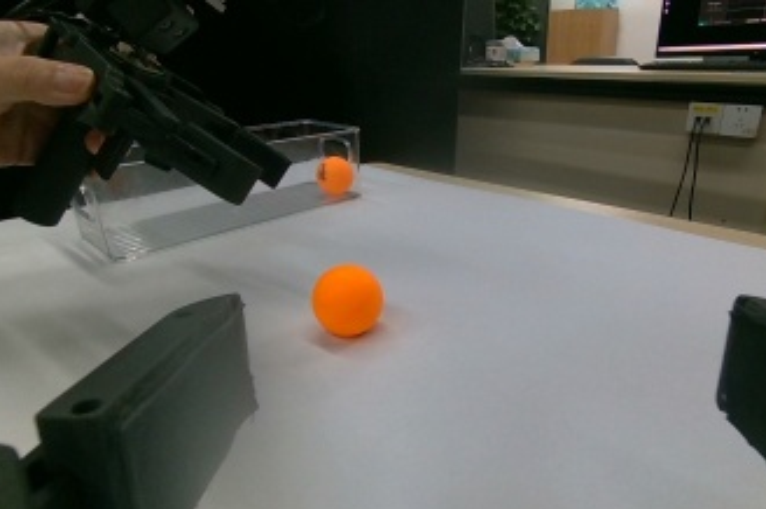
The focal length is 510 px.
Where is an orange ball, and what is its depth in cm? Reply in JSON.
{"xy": [349, 297], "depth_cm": 27.0}
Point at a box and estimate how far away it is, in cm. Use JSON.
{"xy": [145, 211], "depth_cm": 39.0}
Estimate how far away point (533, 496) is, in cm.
18.5
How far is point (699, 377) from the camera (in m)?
0.246
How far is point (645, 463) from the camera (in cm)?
19.7
